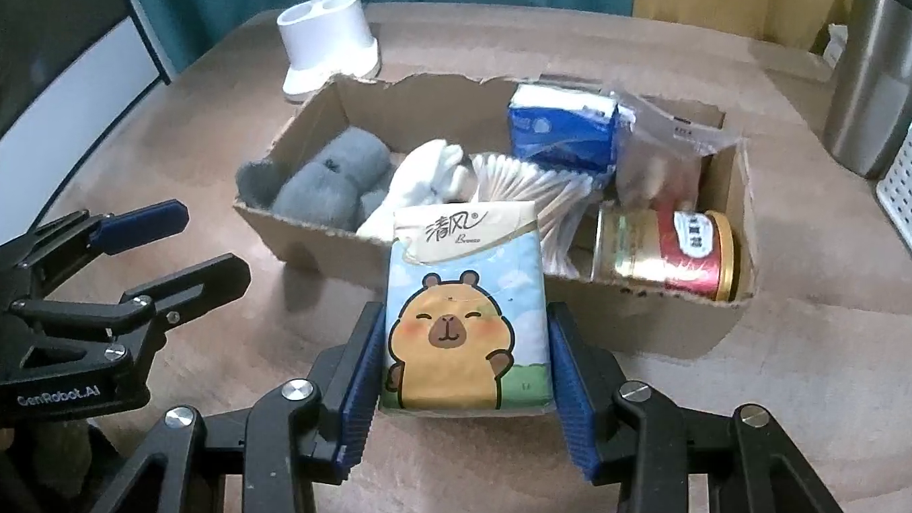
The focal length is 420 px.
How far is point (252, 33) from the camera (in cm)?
58.6
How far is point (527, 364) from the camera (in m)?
0.098
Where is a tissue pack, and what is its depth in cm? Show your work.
Position in the image: (468, 334)
Opposite edges: (387, 311), (544, 307)
Span in the image = √((544 − 387)² + (311 − 307)²) = 157 px
True span ≈ 4.2 cm
Depth = focal length × true span ÷ span in the image = 420 × 4.2 ÷ 157 = 11.2 cm
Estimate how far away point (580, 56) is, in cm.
38.0
